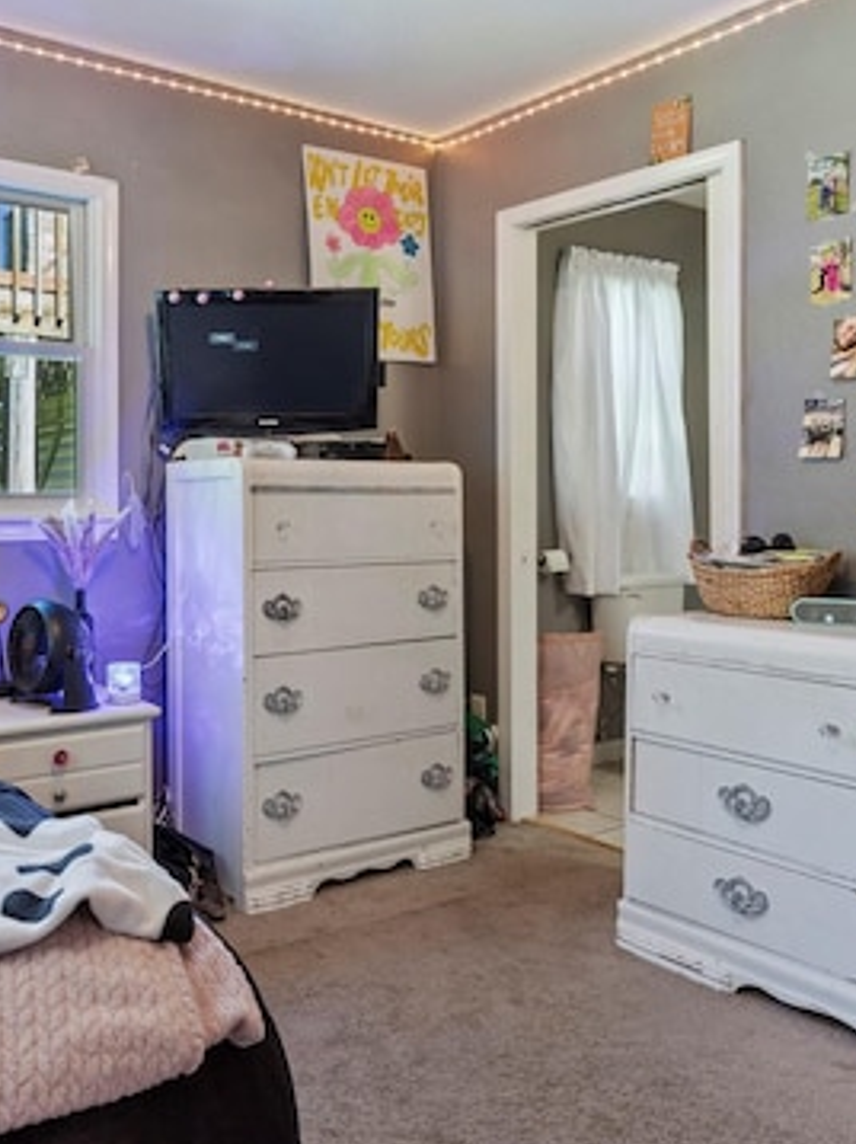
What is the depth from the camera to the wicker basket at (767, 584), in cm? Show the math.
Edges: (692, 576), (839, 572)
Actual size across the line of sight ≈ 36.4 cm
Size in the image = √((839 − 692)² + (576 − 572)²) = 147 px
Focal length ≈ 1020 px
Depth = focal length × actual size ÷ size in the image = 1020 × 36.4 ÷ 147 = 252.6 cm
